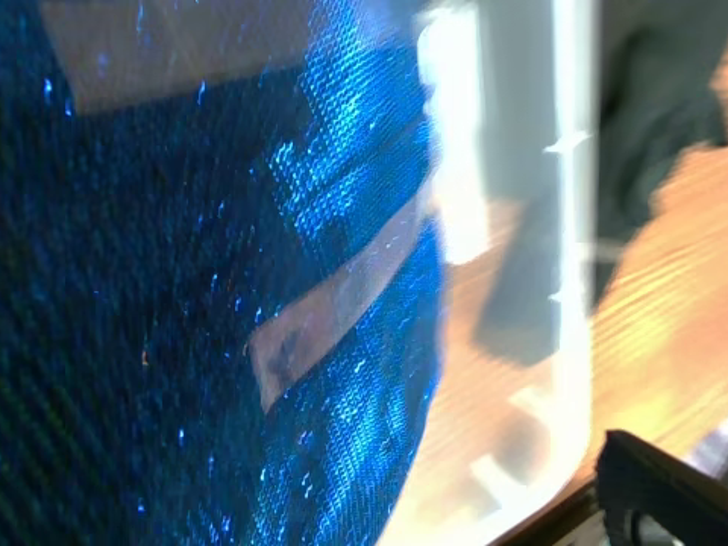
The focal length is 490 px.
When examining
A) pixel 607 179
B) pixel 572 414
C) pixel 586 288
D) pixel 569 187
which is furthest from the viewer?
pixel 586 288

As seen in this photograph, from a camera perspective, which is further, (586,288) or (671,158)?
(586,288)

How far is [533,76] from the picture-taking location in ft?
0.47

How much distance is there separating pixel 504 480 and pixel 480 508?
0.050 ft

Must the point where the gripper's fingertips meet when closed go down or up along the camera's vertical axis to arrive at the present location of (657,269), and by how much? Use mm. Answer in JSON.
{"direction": "up", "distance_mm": 37}

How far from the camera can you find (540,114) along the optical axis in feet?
0.48

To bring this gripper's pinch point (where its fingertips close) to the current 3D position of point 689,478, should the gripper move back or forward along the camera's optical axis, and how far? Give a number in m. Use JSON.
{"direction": "back", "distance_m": 0.023}

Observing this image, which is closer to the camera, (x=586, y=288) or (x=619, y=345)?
(x=586, y=288)

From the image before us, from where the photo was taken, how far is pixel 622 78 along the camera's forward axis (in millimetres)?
280

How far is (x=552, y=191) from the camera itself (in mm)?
153

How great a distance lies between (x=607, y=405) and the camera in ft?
1.43

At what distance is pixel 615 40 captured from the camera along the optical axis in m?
0.27

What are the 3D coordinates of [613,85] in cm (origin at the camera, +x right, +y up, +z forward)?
(14.2, 10.7, 28.0)

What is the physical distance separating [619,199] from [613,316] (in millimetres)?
121

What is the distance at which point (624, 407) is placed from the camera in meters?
0.45

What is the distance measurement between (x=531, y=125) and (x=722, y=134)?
26.9 cm

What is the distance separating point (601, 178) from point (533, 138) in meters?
0.19

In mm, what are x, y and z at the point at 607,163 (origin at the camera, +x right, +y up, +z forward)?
(151, 68, 305)

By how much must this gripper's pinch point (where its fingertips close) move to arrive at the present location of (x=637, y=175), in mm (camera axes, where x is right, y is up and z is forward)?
(177, 97, 221)

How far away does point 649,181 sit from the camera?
1.061 feet

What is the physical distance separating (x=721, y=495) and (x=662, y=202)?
15.16 inches

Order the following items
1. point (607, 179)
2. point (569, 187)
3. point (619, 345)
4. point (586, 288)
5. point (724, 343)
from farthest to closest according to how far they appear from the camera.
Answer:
point (724, 343), point (619, 345), point (586, 288), point (607, 179), point (569, 187)

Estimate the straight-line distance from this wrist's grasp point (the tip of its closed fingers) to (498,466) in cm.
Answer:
13.1

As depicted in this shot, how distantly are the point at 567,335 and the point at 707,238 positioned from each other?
36.2 centimetres

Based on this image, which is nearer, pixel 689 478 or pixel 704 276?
pixel 689 478

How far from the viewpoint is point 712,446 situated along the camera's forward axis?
22.17 inches

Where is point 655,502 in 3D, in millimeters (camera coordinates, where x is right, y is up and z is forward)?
(45, -36, 76)
